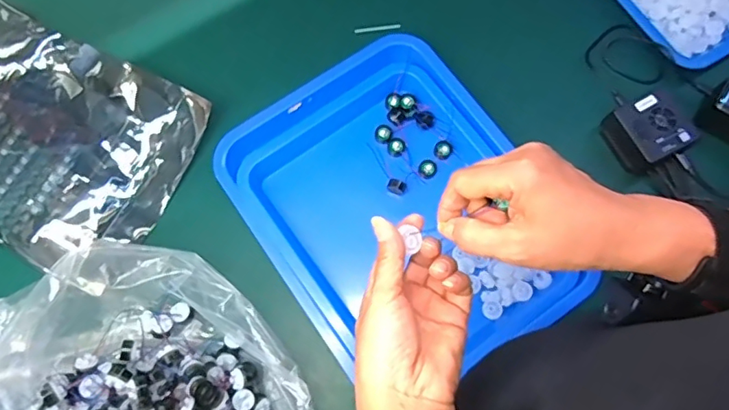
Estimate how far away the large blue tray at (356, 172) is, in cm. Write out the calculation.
Edge pixels: (307, 83), (487, 353)
Actual size ≈ 37.0 cm
Size in the image = sqrt((487 - 307)^2 + (353 - 83)^2) = 324 px
Focal length ≈ 530 px
Distance from the camera = focal length * actual size / size in the image = 530 * 37.0 / 324 = 60.5 cm
